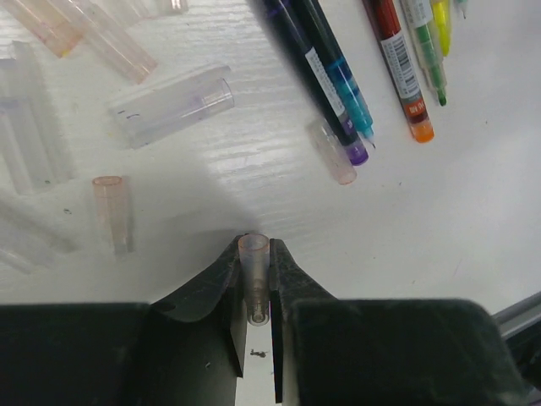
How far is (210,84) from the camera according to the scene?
0.121 m

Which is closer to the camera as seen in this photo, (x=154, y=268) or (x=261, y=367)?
(x=154, y=268)

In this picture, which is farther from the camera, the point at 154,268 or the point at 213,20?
the point at 154,268

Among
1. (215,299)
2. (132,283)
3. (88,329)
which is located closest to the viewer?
(88,329)

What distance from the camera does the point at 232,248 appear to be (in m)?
0.127

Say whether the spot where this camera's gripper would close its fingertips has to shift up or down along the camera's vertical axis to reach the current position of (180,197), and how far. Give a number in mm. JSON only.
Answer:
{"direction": "up", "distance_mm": 20}

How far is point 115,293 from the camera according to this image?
0.137 metres

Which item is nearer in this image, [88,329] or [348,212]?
[88,329]

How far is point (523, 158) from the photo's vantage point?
0.722 feet

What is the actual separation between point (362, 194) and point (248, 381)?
0.414ft

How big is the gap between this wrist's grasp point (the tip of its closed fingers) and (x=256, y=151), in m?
0.041

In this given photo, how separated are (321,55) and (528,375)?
15.56 inches

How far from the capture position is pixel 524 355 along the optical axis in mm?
338

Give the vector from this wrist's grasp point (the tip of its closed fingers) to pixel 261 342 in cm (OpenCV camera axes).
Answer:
(0.0, 5.9, 3.4)

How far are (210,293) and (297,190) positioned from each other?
0.081 meters

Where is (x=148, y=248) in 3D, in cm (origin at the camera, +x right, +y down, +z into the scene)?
(-5.1, 1.7, 13.5)

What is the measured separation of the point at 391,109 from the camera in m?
0.159

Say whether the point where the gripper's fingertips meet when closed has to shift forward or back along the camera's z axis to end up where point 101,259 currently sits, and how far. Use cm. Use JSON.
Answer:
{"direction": "back", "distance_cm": 2.1}

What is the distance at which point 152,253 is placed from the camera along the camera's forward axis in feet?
0.449

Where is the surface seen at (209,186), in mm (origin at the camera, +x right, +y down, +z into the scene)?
(-26, -9, 136)

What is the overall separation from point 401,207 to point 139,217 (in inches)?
5.48

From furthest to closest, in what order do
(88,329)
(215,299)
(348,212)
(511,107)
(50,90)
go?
(511,107), (348,212), (50,90), (215,299), (88,329)

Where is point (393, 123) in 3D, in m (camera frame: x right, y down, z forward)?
(0.060, -0.042, 0.163)

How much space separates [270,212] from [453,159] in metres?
0.117

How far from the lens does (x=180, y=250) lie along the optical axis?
5.58 inches

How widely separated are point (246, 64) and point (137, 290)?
4.03 inches

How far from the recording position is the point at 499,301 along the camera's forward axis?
0.949 feet
